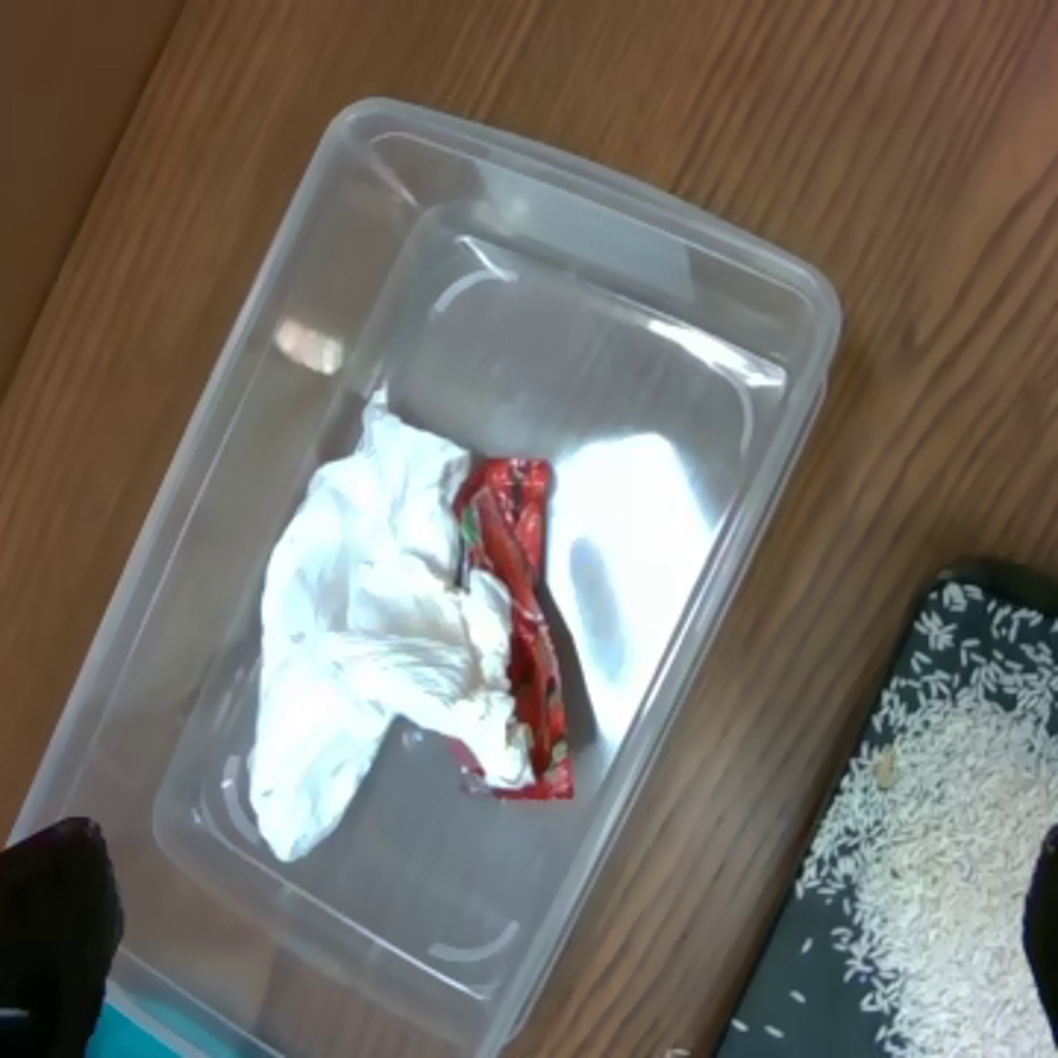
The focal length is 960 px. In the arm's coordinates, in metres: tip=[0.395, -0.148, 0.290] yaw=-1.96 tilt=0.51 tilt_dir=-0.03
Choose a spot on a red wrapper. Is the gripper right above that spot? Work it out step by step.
Red wrapper: pixel (518, 618)
Where the gripper would land: (713, 644)
Error right in the picture ≈ -0.074 m
Error up in the picture ≈ 0.011 m
Picture right, in the arm's axes = (cos(yaw), sin(yaw)) = (cos(-1.96), sin(-1.96)) = (-0.379, -0.925)
Picture up, in the arm's axes = (-sin(yaw), cos(yaw)) = (0.925, -0.379)
Move = error right · picture right + error up · picture up = -0.074 · (-0.379, -0.925) + 0.011 · (0.925, -0.379) = (0.038, 0.064) m
Target = tip + move = (0.395, -0.148) + (0.038, 0.064) = (0.433, -0.084) m
Distance to move = √(0.038² + 0.064²) = 0.074 m
Lined up (within 0.02 m)? 0.074 ≥ 0.02, so no
